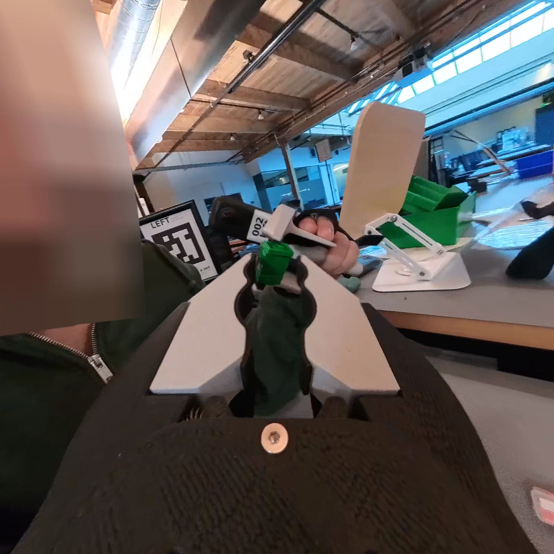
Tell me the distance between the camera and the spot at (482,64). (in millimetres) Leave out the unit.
4526
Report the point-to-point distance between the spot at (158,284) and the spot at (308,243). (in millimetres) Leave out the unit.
243
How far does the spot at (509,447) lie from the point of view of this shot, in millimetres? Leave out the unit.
242
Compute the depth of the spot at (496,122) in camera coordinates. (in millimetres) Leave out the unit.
4648
